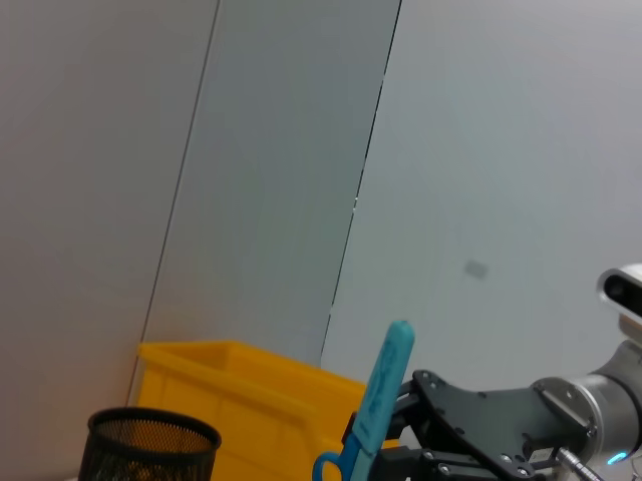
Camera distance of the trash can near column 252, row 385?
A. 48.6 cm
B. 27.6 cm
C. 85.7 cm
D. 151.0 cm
A

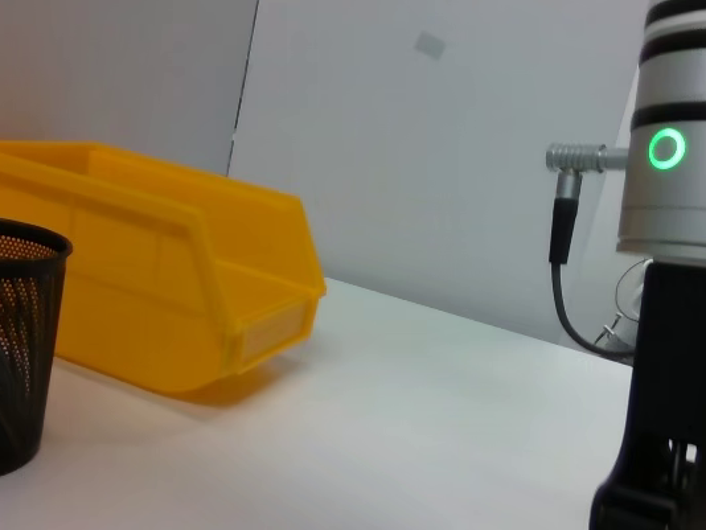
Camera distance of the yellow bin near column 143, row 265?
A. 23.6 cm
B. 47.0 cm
B

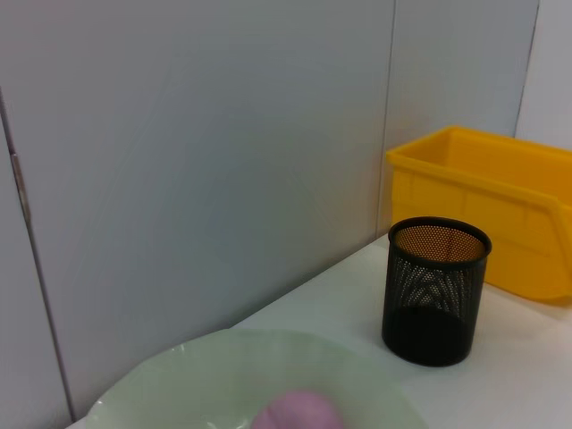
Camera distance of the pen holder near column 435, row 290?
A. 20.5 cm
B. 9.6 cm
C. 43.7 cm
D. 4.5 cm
C

